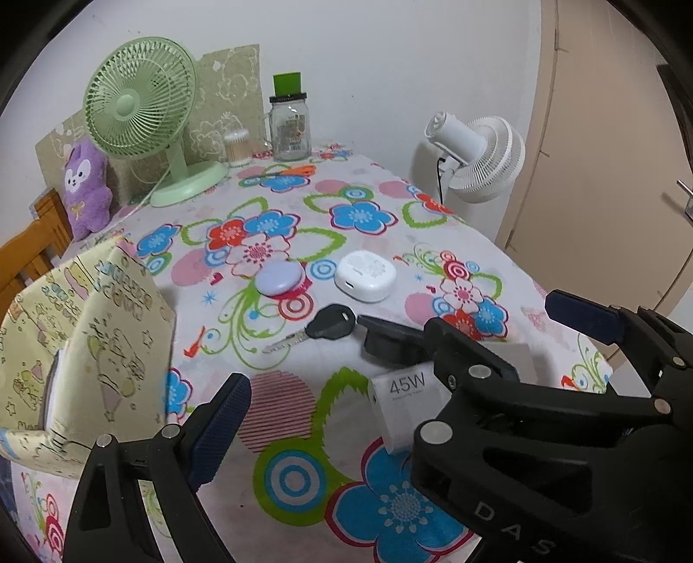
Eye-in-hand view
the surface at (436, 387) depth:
5.7 in
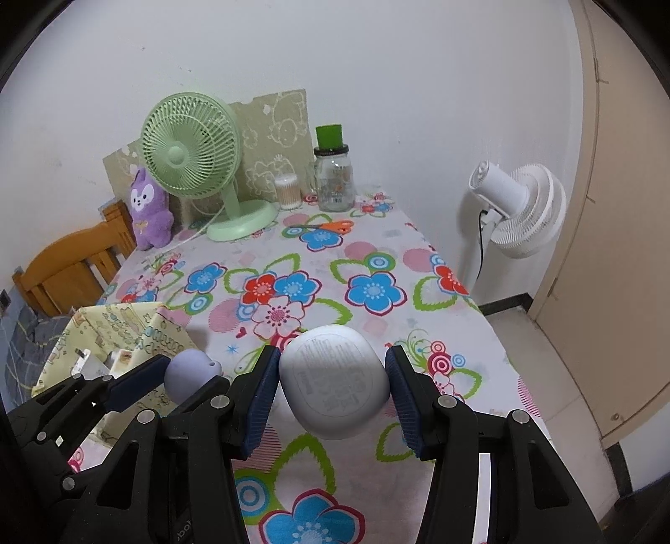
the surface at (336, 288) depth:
14.0 in
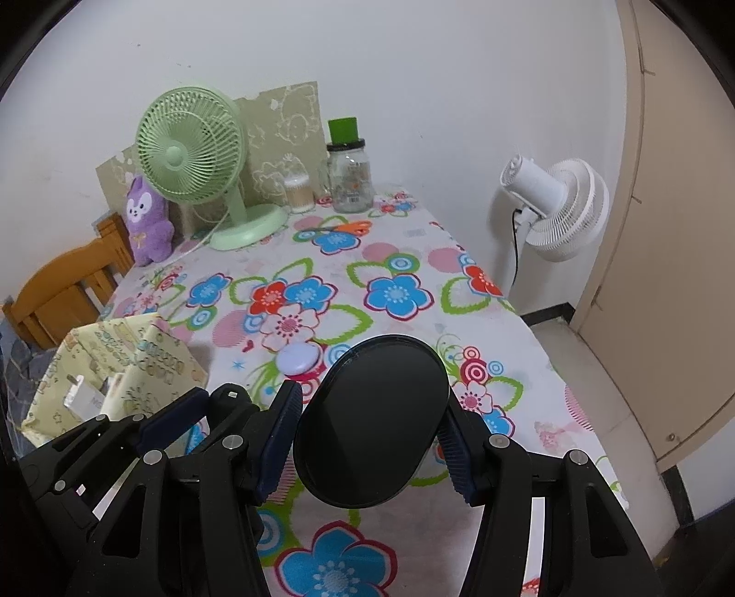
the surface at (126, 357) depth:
9.1 in
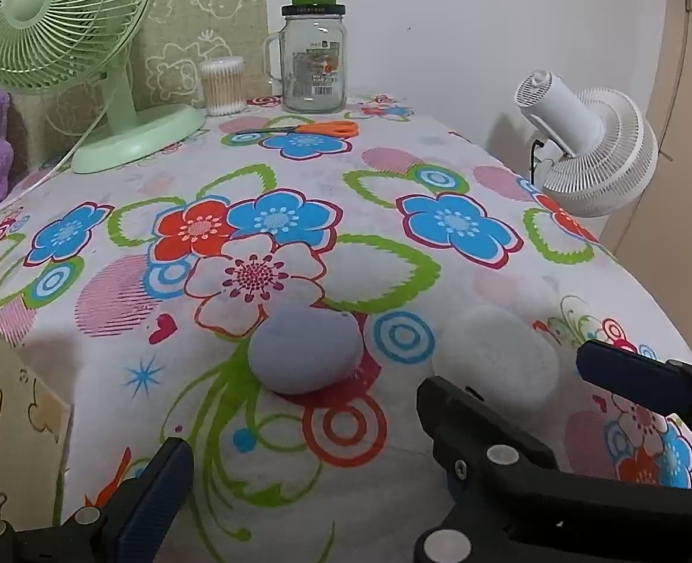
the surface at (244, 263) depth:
7.3 in
